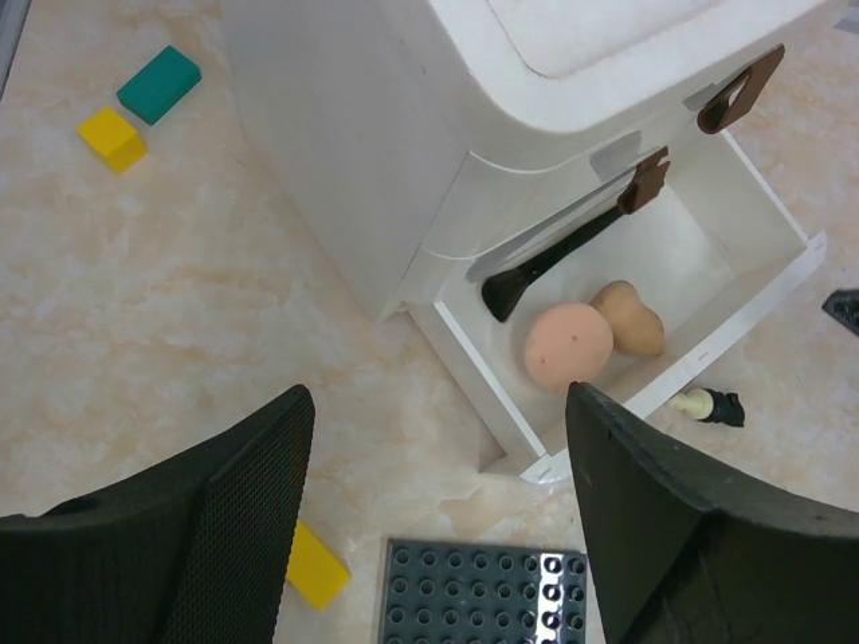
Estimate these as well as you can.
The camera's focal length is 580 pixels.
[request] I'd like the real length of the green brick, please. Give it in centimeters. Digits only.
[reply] 5.1
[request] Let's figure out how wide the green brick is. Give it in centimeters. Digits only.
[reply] 3.0
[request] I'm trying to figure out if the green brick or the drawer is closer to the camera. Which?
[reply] green brick
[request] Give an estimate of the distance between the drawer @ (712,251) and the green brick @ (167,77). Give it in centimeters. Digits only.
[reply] 40.5
